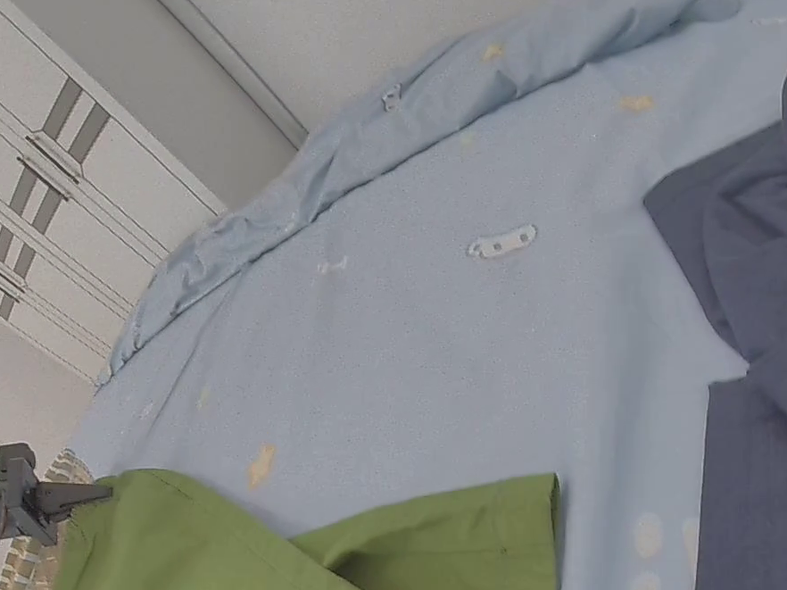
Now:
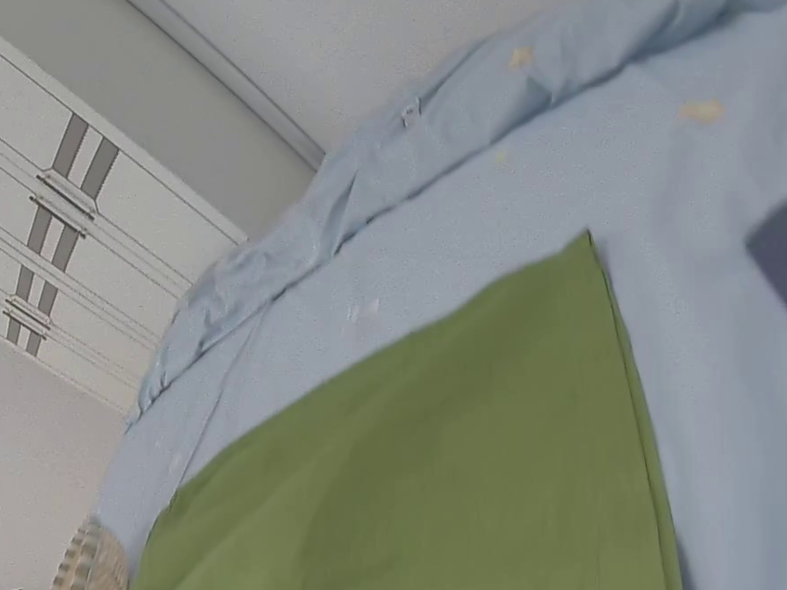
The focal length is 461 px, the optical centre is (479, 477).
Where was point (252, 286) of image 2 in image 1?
[231, 251]
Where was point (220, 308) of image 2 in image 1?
[199, 271]
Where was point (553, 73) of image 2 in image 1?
[520, 69]
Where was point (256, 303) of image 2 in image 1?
[234, 266]
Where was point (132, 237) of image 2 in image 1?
[114, 204]
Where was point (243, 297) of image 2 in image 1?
[221, 261]
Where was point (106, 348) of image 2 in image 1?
[80, 314]
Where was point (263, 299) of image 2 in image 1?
[241, 263]
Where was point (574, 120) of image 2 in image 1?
[532, 110]
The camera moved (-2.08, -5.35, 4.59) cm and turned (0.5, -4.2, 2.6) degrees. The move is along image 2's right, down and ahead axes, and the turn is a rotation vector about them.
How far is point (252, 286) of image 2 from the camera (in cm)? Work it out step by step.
In image 1: (231, 251)
Lens distortion: too large to triangulate
Depth by eye ≈ 69.8 cm
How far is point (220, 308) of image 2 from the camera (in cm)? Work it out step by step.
In image 1: (199, 271)
Lens distortion: too large to triangulate
Depth by eye ≈ 77.5 cm
